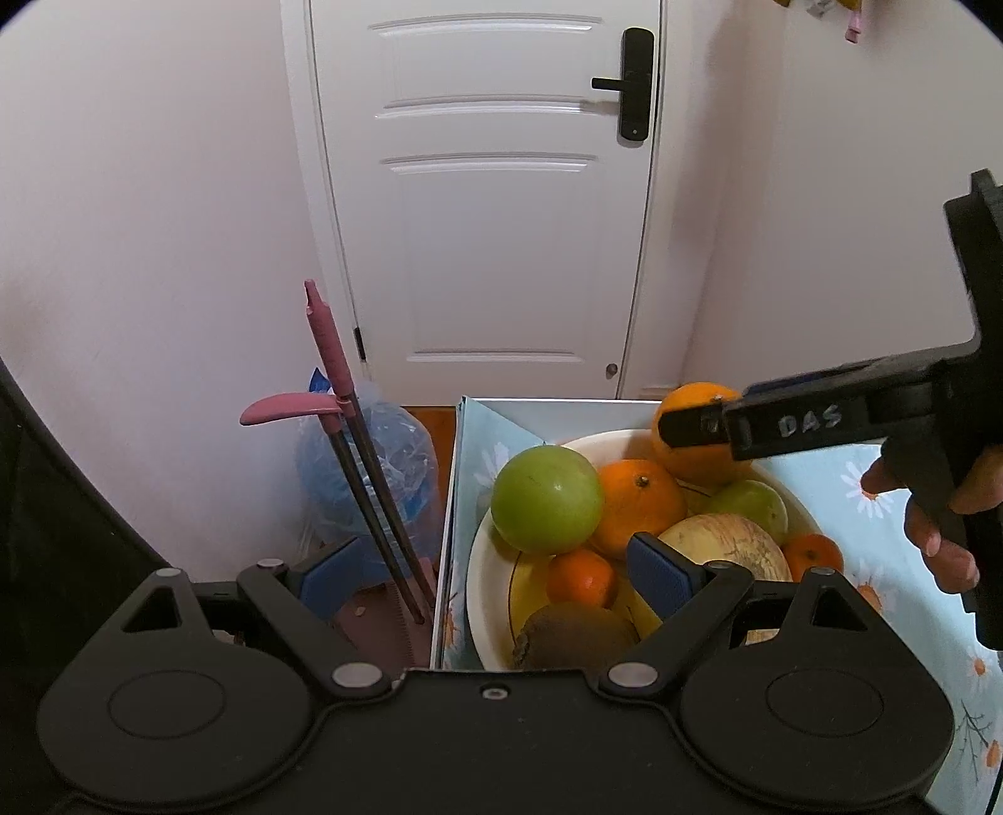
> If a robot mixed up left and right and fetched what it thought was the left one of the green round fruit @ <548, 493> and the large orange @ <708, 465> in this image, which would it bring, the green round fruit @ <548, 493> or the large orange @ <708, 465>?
the large orange
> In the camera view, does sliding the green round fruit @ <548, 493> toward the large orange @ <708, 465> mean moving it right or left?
right
